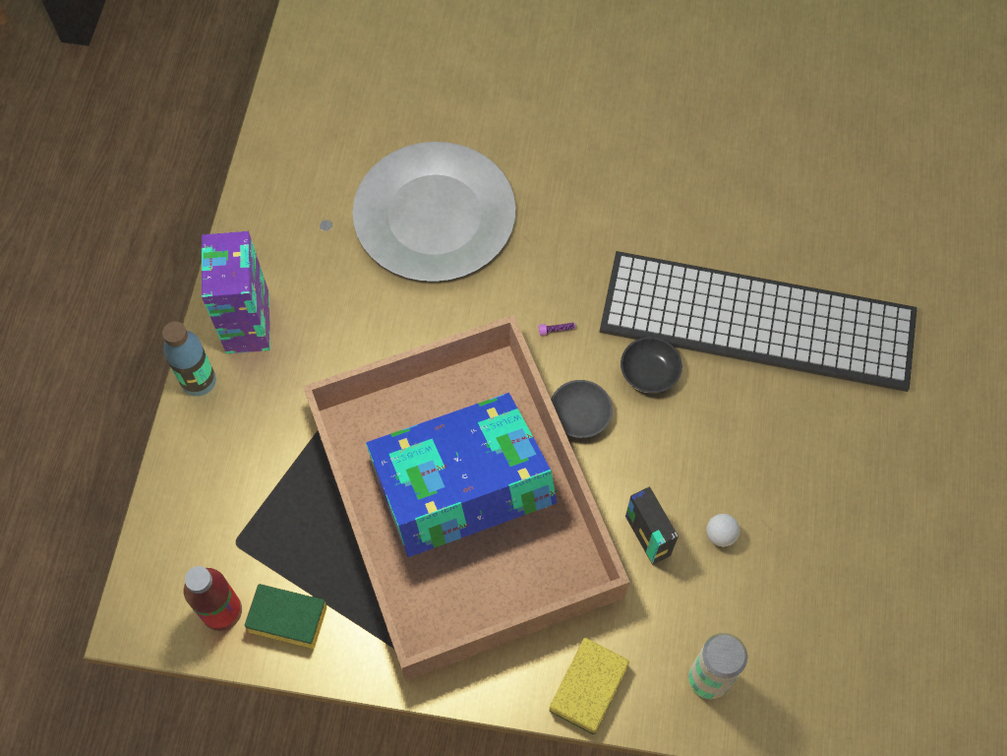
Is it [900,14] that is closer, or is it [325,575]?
[325,575]

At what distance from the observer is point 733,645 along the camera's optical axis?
1543 millimetres

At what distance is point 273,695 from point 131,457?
0.571 metres

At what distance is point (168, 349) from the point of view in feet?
5.632

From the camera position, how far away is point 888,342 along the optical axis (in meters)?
1.840

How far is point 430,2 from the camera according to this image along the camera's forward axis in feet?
6.928

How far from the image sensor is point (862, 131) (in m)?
2.008

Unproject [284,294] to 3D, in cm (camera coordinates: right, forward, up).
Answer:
(-31.4, 188.9, 11.9)

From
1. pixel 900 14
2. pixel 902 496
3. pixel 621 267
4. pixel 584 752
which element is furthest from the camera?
pixel 584 752

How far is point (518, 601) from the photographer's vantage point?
169.9 centimetres

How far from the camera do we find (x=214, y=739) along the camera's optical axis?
2410 mm

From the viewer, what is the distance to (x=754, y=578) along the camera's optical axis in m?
1.715

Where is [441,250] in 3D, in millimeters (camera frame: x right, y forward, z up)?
(-91, 1916, 185)

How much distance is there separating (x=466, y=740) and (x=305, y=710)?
0.304m

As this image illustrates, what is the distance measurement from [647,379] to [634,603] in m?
0.318

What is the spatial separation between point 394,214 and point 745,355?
1.808 feet

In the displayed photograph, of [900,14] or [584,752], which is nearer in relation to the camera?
[900,14]
